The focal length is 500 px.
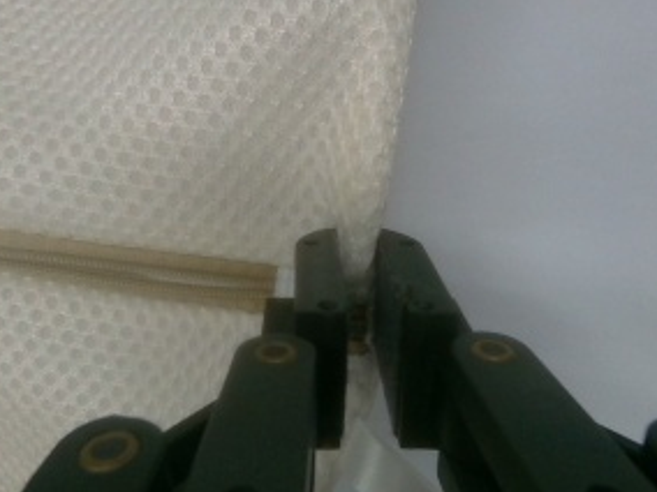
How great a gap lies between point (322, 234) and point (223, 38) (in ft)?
0.15

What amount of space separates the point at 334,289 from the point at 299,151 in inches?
1.34

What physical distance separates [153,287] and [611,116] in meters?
0.13

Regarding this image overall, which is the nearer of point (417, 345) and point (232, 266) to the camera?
point (417, 345)

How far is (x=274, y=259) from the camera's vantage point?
0.10 meters

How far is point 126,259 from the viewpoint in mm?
109

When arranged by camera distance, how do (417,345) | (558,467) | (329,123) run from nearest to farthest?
1. (558,467)
2. (417,345)
3. (329,123)

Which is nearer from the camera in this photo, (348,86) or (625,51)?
(348,86)

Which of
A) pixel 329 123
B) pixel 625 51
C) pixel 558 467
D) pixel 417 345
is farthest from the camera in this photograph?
pixel 625 51

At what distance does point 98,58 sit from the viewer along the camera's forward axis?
0.365 ft

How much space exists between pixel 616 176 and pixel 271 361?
4.67 inches

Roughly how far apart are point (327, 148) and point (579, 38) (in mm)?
87

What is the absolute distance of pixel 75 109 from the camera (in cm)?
10.9

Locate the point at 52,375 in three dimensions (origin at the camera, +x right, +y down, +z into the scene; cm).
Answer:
(-6.6, 3.1, 11.8)

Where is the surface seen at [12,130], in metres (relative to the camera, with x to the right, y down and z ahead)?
(-0.073, -0.027, 0.112)

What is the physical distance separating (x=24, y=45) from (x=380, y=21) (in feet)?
0.29

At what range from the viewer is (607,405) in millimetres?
149

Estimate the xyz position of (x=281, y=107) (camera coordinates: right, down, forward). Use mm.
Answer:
(-10, -28, 100)

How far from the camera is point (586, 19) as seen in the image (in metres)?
0.14

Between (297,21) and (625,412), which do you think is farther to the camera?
(625,412)

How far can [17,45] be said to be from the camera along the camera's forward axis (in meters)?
0.12

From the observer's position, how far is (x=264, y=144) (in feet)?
0.34

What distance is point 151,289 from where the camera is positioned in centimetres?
10.9
